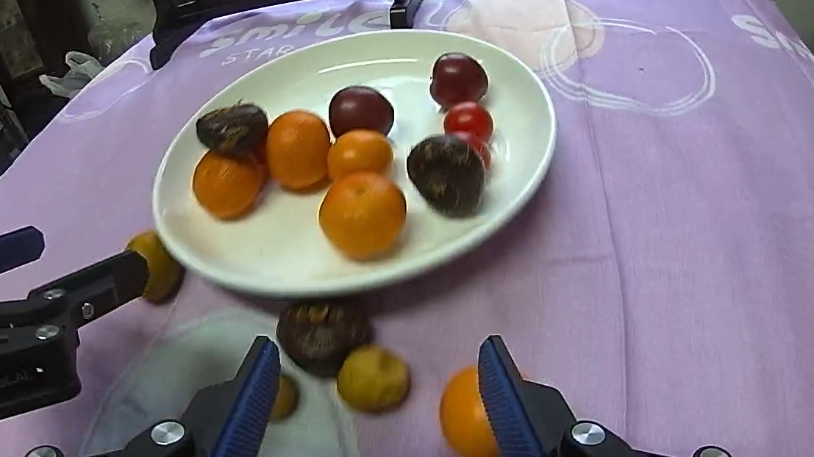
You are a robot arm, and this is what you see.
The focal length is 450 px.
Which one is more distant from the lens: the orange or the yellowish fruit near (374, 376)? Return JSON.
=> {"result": "yellowish fruit"}
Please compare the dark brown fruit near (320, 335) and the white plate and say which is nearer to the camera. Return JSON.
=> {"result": "dark brown fruit"}
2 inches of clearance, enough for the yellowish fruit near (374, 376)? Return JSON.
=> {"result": true}
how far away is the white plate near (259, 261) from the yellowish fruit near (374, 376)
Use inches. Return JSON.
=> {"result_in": 4.2}
